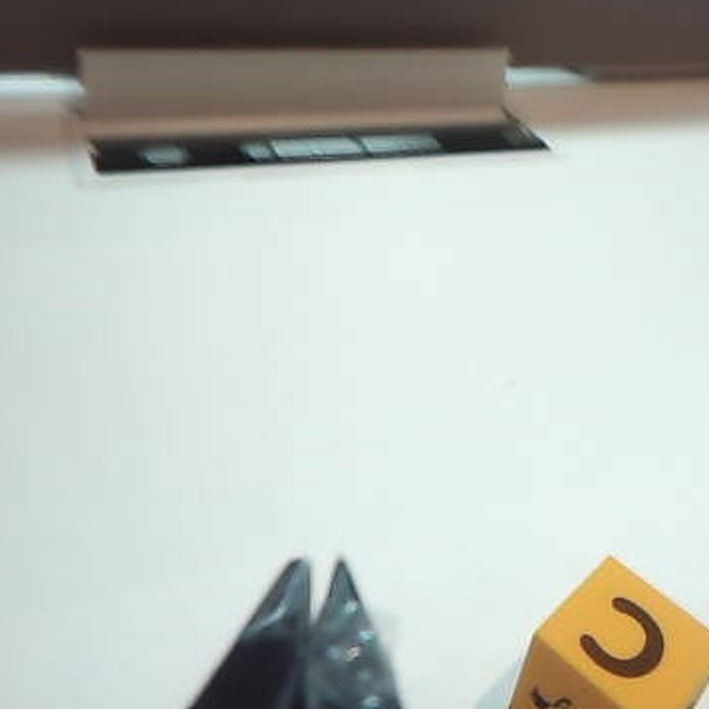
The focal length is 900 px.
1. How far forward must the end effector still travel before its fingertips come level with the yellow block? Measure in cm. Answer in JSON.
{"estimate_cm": 13.8}
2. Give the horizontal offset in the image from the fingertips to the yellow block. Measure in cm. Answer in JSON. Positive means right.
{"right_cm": 8.0}
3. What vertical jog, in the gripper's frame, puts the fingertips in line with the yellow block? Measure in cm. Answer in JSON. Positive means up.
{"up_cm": -19.4}
